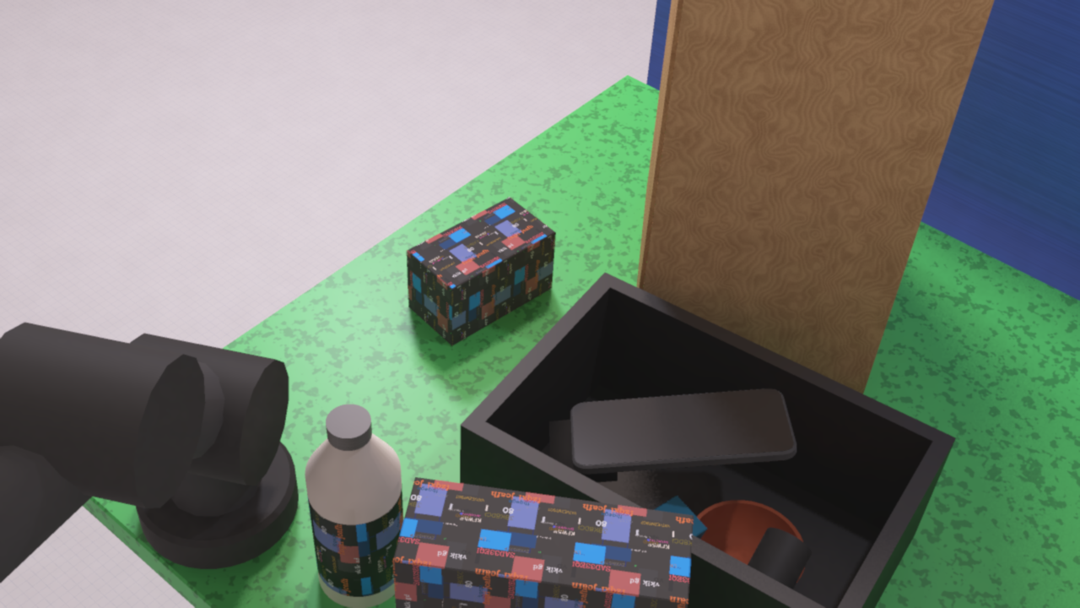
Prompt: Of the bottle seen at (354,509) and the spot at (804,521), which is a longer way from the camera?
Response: The spot at (804,521) is the farther one.

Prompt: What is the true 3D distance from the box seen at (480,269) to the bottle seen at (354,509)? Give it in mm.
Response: Around 309 millimetres, point to point.

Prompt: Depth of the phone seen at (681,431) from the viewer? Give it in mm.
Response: It's roughly 929 millimetres from the lens.

